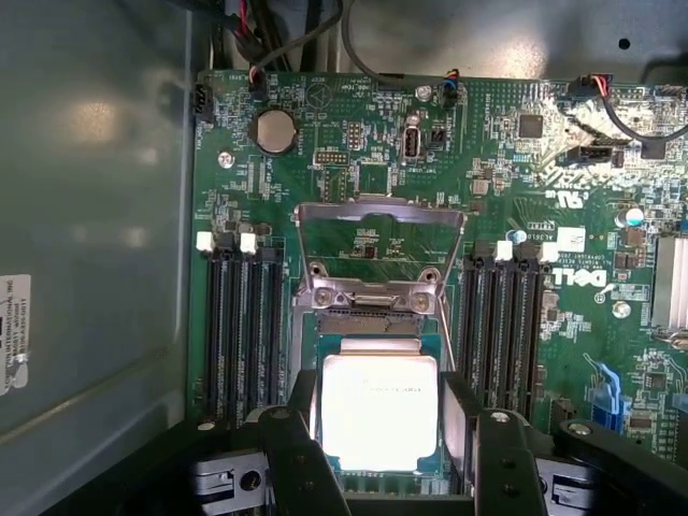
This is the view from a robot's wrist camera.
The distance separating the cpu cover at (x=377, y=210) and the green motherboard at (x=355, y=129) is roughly 7.4 cm.
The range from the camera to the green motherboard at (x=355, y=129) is 20.3 cm.
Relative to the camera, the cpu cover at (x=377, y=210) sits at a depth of 14.6 cm.
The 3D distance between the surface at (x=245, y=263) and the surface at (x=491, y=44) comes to 16.5 cm.
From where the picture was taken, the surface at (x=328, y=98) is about 20.3 cm away.
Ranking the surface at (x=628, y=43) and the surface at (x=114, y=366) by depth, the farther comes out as the surface at (x=628, y=43).
